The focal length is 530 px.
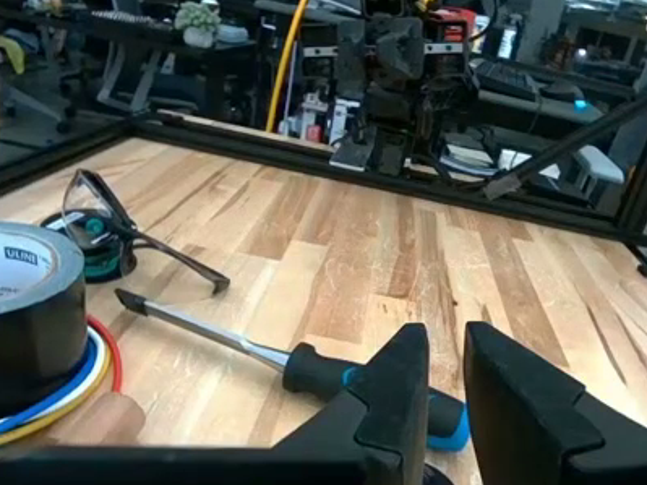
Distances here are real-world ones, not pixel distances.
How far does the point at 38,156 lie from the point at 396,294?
1.368ft

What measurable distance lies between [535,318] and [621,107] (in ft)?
1.202

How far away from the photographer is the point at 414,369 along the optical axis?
7.8 centimetres

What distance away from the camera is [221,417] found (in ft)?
1.038

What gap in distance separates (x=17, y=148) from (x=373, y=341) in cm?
310.4

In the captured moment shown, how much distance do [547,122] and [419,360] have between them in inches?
42.26

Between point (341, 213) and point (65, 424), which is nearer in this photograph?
point (65, 424)

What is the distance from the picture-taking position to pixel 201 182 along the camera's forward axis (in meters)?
0.664

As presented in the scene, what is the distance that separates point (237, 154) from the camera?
2.531ft

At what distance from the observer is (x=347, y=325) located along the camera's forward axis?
0.425 metres

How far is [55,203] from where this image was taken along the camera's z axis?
54.5 centimetres

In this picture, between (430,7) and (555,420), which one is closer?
(555,420)

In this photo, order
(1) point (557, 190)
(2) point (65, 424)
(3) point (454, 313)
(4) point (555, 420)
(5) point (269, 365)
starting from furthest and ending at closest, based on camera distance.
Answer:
(1) point (557, 190) > (3) point (454, 313) > (5) point (269, 365) > (2) point (65, 424) > (4) point (555, 420)

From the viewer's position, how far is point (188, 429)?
0.305 m

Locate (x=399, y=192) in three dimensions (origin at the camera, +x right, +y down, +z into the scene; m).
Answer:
(0.111, -0.072, 0.753)

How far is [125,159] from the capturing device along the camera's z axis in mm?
690

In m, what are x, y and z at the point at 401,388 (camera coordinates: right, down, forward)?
(0.011, 0.020, 0.072)

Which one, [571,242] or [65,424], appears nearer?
[65,424]

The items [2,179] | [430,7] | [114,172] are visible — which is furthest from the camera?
[114,172]

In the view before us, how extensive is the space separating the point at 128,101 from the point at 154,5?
0.832 m

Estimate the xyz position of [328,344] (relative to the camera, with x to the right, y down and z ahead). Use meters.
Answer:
(0.005, 0.077, 0.398)

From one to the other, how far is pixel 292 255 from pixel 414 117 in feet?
0.979

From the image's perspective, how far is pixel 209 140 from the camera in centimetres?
78.5
